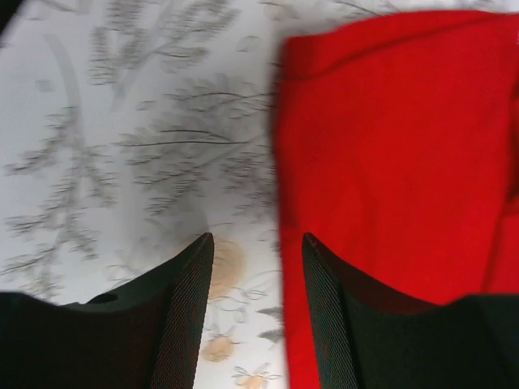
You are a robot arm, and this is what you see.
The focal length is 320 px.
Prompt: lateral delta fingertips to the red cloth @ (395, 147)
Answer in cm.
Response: 7.0 centimeters to the right

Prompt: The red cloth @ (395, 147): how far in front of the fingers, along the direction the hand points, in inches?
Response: 1.7 inches

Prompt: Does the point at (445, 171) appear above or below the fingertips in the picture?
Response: above

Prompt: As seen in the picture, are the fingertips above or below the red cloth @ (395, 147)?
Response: below

